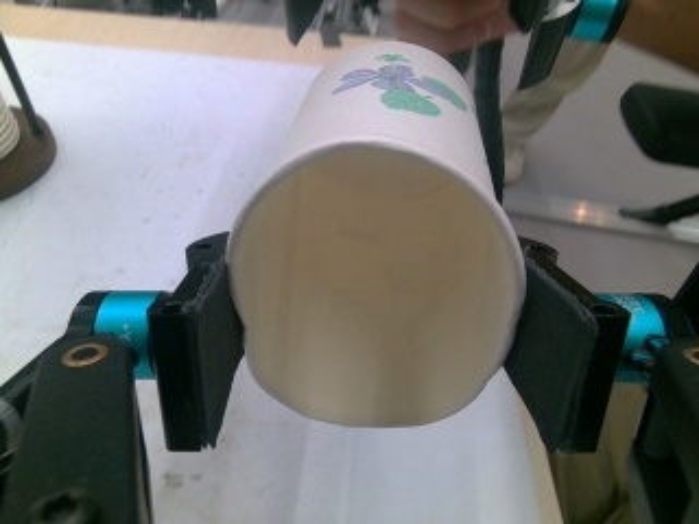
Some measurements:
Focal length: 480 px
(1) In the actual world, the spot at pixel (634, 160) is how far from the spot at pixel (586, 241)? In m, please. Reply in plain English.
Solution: The straight-line distance between the spot at pixel (634, 160) and the spot at pixel (586, 241) is 0.419 m.
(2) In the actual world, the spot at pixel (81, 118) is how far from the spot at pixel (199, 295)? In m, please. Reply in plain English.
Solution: The straight-line distance between the spot at pixel (81, 118) and the spot at pixel (199, 295) is 0.360 m.
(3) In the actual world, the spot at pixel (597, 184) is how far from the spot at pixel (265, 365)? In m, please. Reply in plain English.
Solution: The straight-line distance between the spot at pixel (597, 184) and the spot at pixel (265, 365) is 1.443 m.
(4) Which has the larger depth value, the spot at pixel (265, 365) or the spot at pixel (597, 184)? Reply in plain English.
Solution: Measured from the camera, the farther of the spot at pixel (265, 365) and the spot at pixel (597, 184) is the spot at pixel (597, 184).
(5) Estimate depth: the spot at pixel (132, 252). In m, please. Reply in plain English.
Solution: The camera sees the spot at pixel (132, 252) at a depth of 0.282 m.
